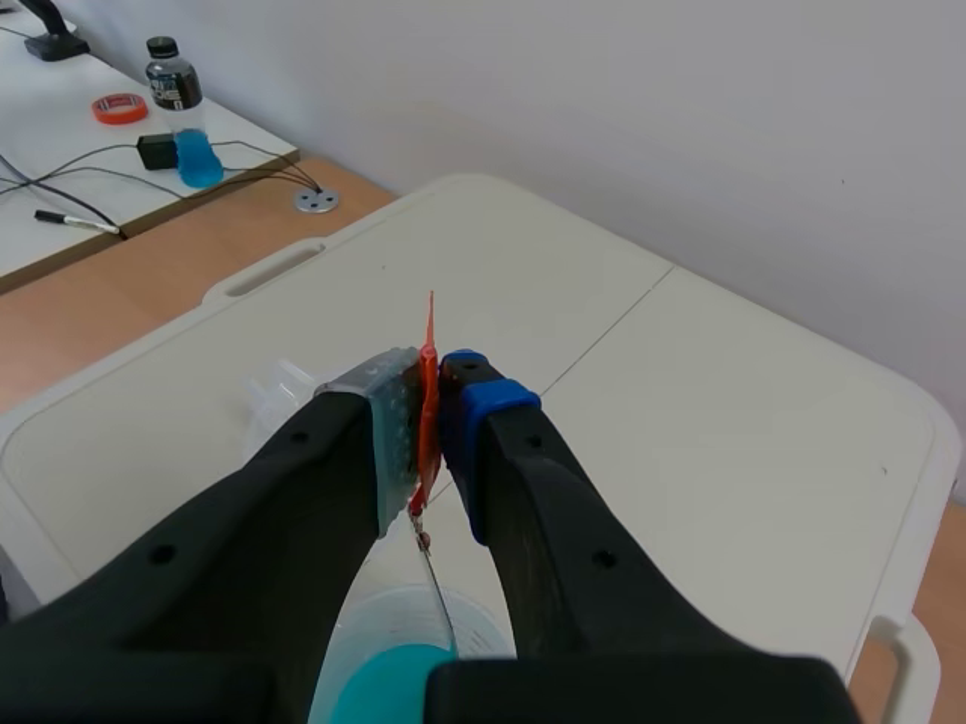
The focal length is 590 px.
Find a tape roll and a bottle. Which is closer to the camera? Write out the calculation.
Tape roll: at (123, 110), depth ≈ 113.3 cm
Bottle: at (172, 73), depth ≈ 86.3 cm
Comparison: 86.3 < 113.3
Closer: bottle
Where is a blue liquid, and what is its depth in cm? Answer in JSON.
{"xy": [396, 697], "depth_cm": 29.0}
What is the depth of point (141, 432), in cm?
41.2
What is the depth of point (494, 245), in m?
0.592
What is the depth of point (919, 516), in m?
0.418
